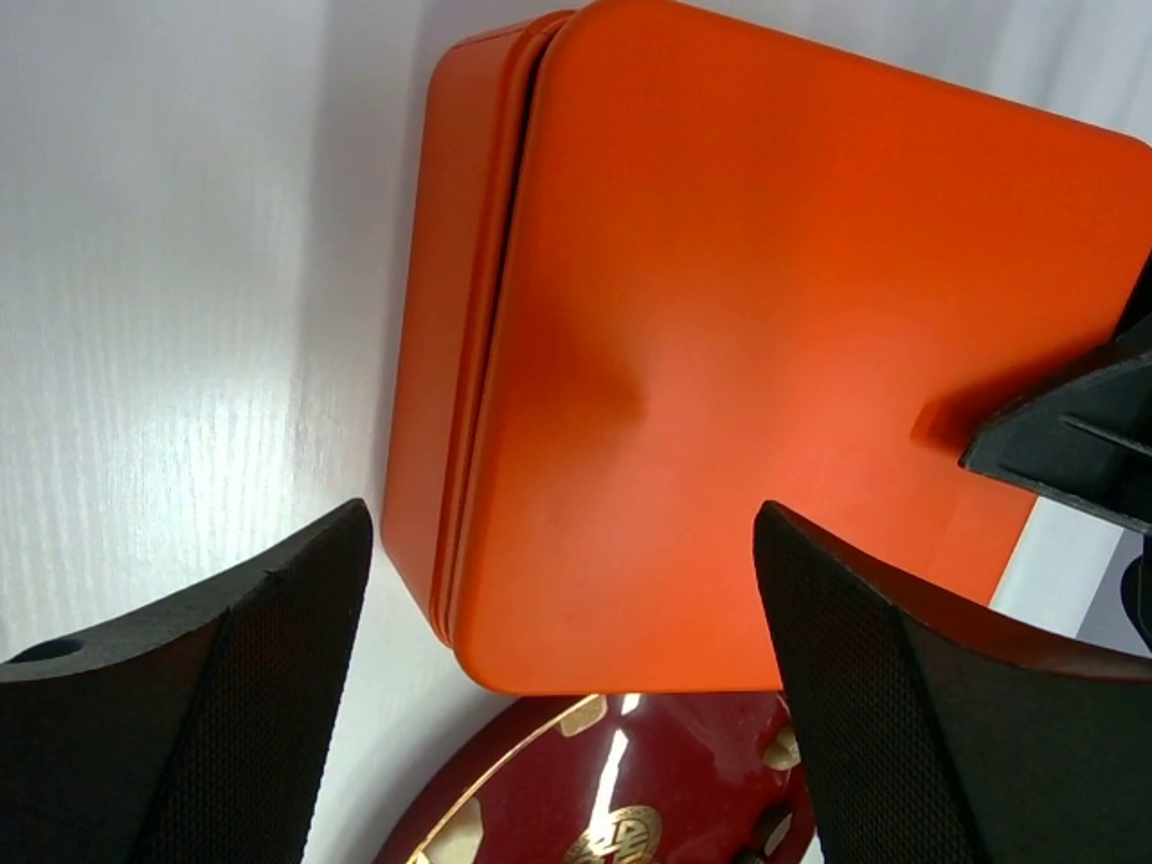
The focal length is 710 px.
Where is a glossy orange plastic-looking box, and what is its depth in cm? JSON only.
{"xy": [738, 265], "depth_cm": 17.1}
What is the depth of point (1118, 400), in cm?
21.1
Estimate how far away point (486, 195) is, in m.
0.166
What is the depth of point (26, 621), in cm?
20.1
